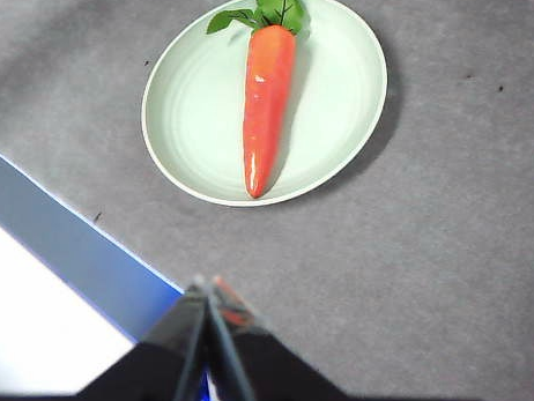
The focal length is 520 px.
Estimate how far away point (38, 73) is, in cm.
53.7
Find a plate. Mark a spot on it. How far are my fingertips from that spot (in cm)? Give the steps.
Where the fingertips would meet: pixel (207, 294), depth: about 13.4 cm
Plate: pixel (194, 91), depth: about 46.6 cm
Ahead = object depth - fingertip depth = 46.6 - 13.4 = 33.2 cm
Right of the fingertips: about -1.2 cm
Down from the fingertips: about -11.7 cm
Distance = sqrt(ahead^2 + right^2 + down^2) = sqrt(33.2^2 + (-1.2)^2 + (-11.7)^2) = 35.2 cm
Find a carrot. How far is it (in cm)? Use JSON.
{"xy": [276, 21], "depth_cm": 43.7}
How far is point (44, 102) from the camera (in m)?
0.52
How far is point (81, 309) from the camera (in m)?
0.42
